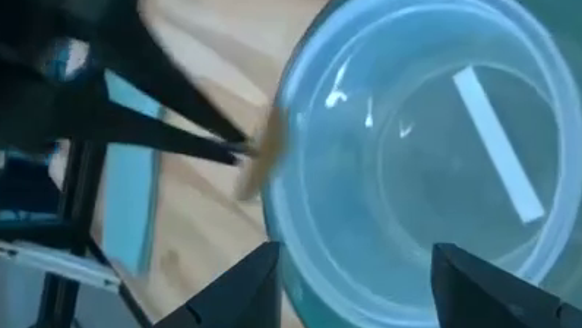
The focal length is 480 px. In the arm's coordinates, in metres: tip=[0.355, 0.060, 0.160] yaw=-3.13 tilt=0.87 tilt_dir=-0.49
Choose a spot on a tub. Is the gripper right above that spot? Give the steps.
Tub: at (436, 139)
Going straight down, the gripper lands at: (540, 236)
Gap right in the picture ~ -0.081 m
Gap up in the picture ~ 0.047 m
Picture right, in the arm's axes = (cos(yaw), sin(yaw)) = (cos(-3.13), sin(-3.13)) = (-1.000, -0.012)
Picture up, in the arm's axes = (-sin(yaw), cos(yaw)) = (0.012, -1.000)
Move = gap right * picture right + gap up * picture up = -0.081 * (-1.000, -0.012) + 0.047 * (0.012, -1.000) = (0.082, -0.046) m
Goal = tip + move = (0.355, 0.060) + (0.082, -0.046) = (0.437, 0.014) m
Distance to move = sqrt(0.082**2 + (-0.046)**2) = 0.094 m
Lined up (within 0.02 m)? 0.094 >= 0.02, so no
